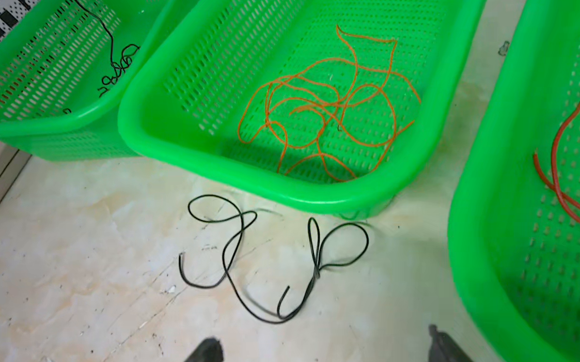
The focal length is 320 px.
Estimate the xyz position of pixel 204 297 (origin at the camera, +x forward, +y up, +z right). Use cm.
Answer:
(27.7, -9.3, -7.1)

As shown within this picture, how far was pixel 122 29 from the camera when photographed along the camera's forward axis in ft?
1.928

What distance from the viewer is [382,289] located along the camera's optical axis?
230mm

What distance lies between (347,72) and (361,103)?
0.166ft

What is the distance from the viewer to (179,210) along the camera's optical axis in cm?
33.8

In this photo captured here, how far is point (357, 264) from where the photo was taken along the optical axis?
24.6 centimetres

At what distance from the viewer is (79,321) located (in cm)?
30.8

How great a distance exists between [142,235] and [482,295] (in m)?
0.313

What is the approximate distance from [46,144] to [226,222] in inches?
9.18

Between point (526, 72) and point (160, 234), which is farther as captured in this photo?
point (160, 234)

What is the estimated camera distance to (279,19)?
411mm

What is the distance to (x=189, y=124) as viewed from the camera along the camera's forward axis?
1.092 feet

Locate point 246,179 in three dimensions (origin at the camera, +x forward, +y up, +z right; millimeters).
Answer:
(199, 1, -26)

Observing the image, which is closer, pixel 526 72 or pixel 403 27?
pixel 526 72

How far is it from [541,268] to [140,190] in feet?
1.250

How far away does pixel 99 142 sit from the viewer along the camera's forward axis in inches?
14.25

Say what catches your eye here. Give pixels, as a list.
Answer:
- stray black cable (318, 256)

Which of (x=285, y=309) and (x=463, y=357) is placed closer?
(x=463, y=357)
